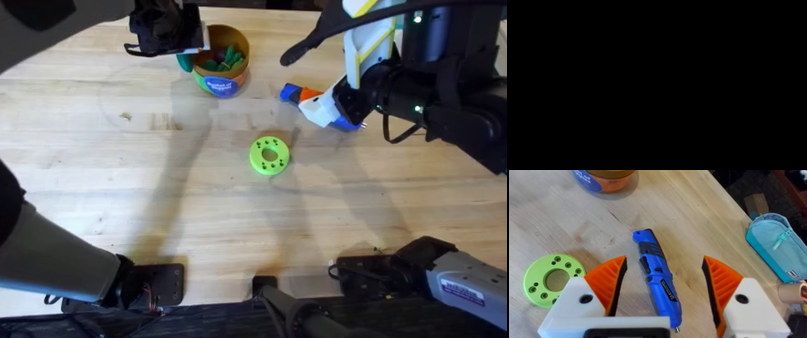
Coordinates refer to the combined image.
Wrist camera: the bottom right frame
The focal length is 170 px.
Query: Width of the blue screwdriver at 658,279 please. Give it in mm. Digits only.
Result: 54
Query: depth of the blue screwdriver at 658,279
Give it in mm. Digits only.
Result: 329
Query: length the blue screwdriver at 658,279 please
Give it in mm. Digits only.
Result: 204
